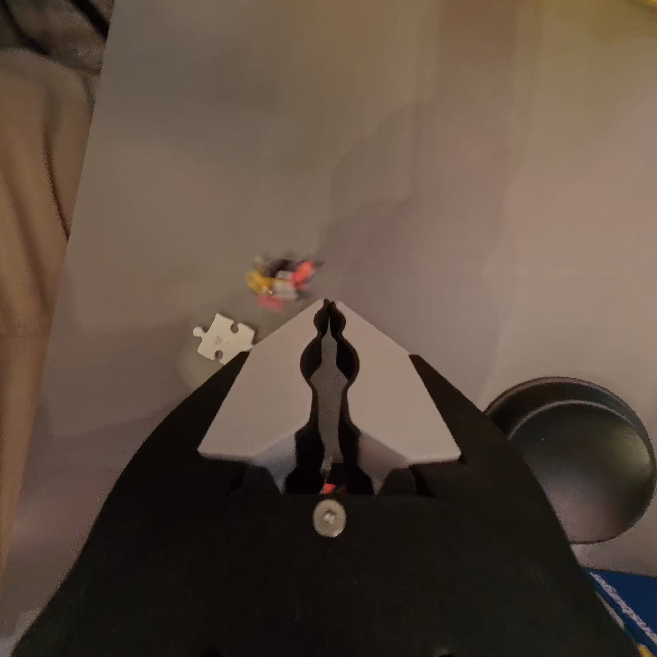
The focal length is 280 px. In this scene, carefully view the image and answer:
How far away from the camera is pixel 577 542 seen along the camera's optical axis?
0.459 feet

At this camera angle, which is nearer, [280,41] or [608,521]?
[608,521]

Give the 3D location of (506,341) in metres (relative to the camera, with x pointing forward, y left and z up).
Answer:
(0.154, -0.100, -0.007)

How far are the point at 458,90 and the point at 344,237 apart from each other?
0.100 m

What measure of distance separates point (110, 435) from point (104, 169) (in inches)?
6.71

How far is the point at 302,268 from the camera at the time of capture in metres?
0.160

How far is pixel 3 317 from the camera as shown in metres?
0.187

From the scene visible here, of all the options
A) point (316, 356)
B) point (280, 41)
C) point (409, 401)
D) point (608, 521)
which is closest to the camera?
point (409, 401)

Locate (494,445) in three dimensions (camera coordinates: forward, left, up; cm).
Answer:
(6.7, -4.0, -2.8)

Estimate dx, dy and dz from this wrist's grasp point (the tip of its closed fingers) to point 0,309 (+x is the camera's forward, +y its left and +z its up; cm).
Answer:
(3.3, 22.2, -0.2)

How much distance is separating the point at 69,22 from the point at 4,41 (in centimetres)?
23.3

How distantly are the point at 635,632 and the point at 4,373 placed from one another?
375 millimetres

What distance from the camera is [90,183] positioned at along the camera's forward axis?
6.93 inches

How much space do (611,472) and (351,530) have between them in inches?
6.58

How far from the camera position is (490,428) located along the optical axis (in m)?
0.071

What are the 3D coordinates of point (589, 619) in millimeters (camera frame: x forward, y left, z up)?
(42, -40, -44)

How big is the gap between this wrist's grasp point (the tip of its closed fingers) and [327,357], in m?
0.034

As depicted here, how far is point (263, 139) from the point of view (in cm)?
16.5

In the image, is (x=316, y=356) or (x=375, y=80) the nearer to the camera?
(x=316, y=356)

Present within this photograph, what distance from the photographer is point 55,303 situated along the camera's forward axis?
0.192m

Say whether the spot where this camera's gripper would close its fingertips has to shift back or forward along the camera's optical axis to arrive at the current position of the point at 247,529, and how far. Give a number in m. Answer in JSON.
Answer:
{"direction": "back", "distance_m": 0.105}

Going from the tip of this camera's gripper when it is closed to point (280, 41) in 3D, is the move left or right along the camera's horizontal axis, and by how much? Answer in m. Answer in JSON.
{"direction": "left", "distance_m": 0.028}

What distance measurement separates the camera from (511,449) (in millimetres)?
65

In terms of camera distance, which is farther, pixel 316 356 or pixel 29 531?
pixel 29 531

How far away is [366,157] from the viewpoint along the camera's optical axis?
0.159 m

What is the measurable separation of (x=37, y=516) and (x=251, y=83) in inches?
12.28

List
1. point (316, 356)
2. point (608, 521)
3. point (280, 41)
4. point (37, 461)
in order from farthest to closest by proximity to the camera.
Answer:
point (37, 461) → point (280, 41) → point (608, 521) → point (316, 356)
